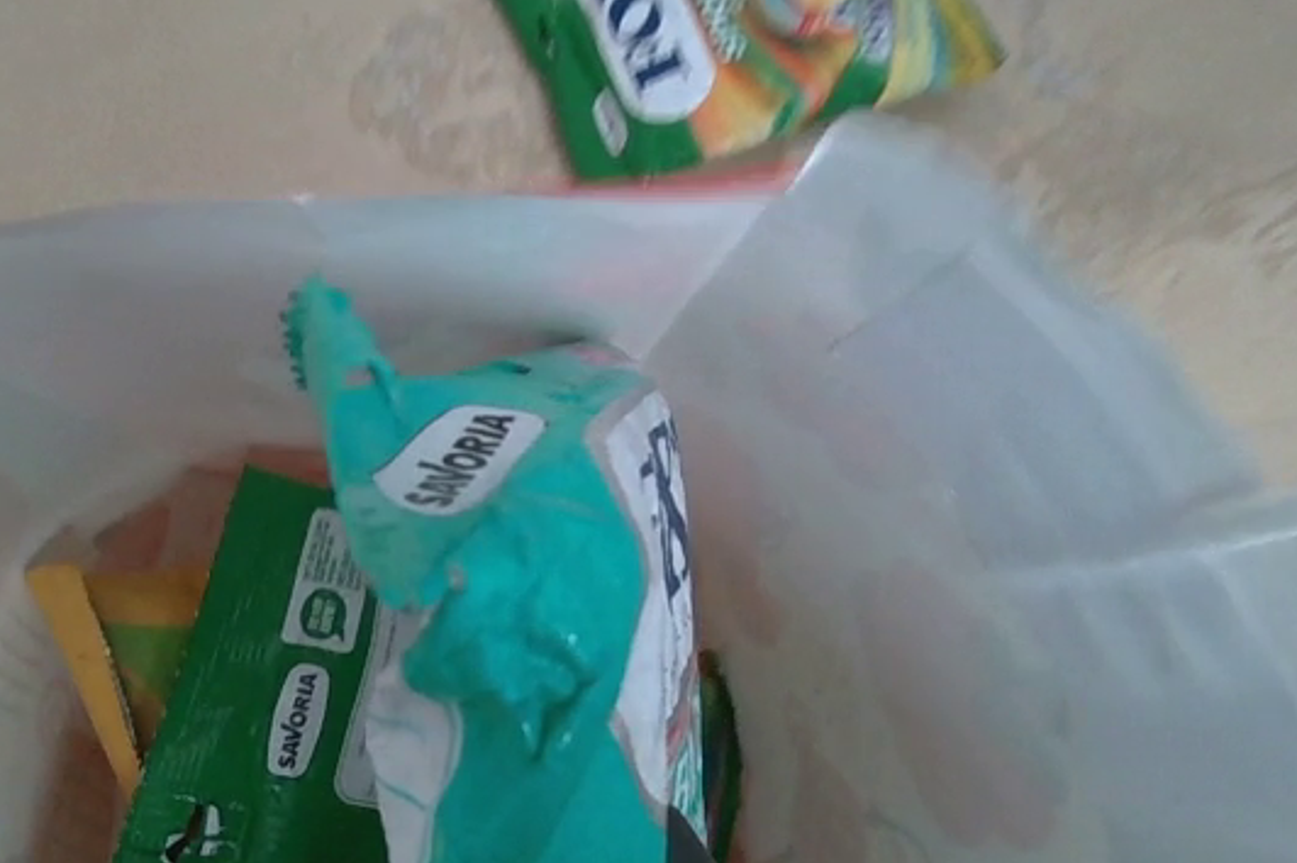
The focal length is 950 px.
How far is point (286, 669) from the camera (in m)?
0.185
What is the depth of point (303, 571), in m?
0.189
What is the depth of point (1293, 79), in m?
0.401
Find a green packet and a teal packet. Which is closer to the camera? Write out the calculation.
Green packet: pixel (683, 57), depth ≈ 34.8 cm
Teal packet: pixel (515, 847), depth ≈ 6.5 cm
Comparison: 6.5 < 34.8
Closer to the camera: teal packet
